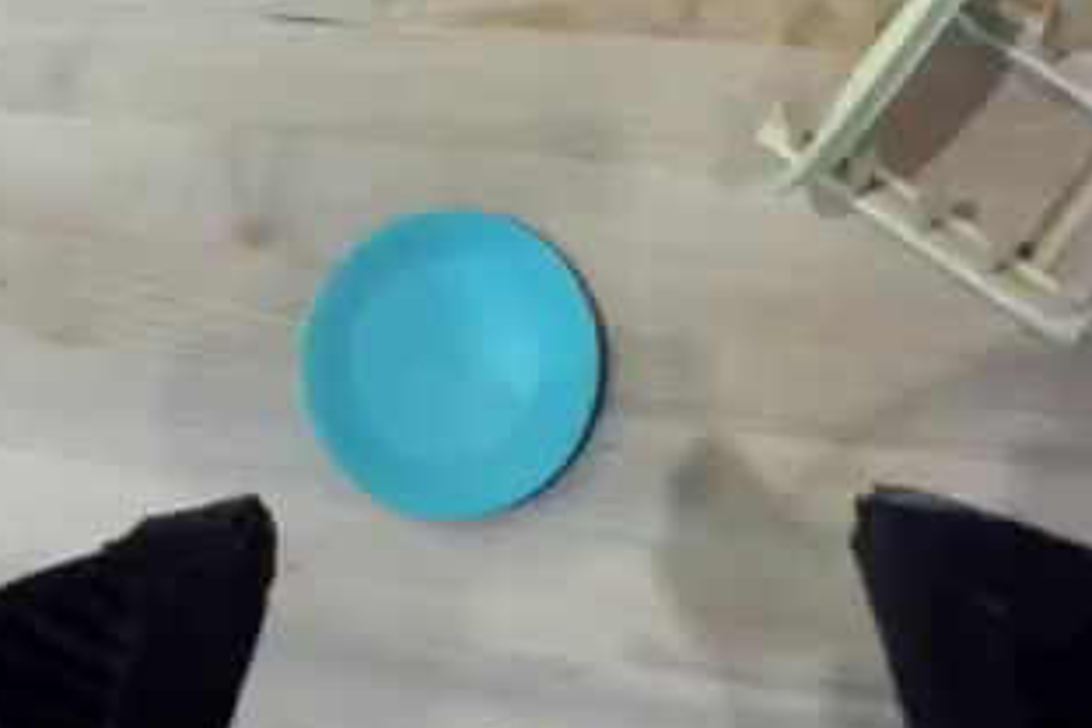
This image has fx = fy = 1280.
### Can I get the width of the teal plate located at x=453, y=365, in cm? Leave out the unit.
11.5

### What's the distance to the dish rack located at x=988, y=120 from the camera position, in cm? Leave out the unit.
43.5

